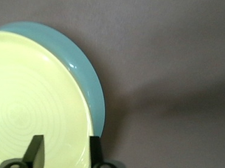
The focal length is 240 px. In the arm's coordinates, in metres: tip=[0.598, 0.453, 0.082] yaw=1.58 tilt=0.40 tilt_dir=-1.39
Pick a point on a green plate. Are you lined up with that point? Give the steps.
Green plate: pixel (90, 82)
Going straight down, the gripper lands at: (96, 117)
Offset right in the picture ≈ -0.009 m
Offset up in the picture ≈ 0.030 m
Picture right, in the arm's axes = (cos(yaw), sin(yaw)) = (cos(1.58), sin(1.58)) = (-0.009, 1.000)
Picture up, in the arm's axes = (-sin(yaw), cos(yaw)) = (-1.000, -0.009)
Move = offset right × picture right + offset up × picture up = -0.009 × (-0.009, 1.000) + 0.030 × (-1.000, -0.009) = (-0.030, -0.009) m
New position = tip + move = (0.598, 0.453) + (-0.030, -0.009) = (0.568, 0.444) m
Length of the move = √((-0.030)² + (-0.009)²) = 0.031 m
Lined up (within 0.02 m)? 0.031 ≥ 0.02, so no
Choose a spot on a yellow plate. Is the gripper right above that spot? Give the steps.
Yellow plate: pixel (8, 107)
Going straight down, the gripper lands at: (96, 117)
Offset right in the picture ≈ -0.100 m
Offset up in the picture ≈ -0.003 m
Picture right, in the arm's axes = (cos(yaw), sin(yaw)) = (cos(1.58), sin(1.58)) = (-0.009, 1.000)
Picture up, in the arm's axes = (-sin(yaw), cos(yaw)) = (-1.000, -0.009)
Move = offset right × picture right + offset up × picture up = -0.100 × (-0.009, 1.000) + (-0.003) × (-1.000, -0.009) = (0.004, -0.100) m
New position = tip + move = (0.598, 0.453) + (0.004, -0.100) = (0.602, 0.353) m
Length of the move = √(0.004² + (-0.100)²) = 0.100 m
Lined up (within 0.02 m)? 0.100 ≥ 0.02, so no
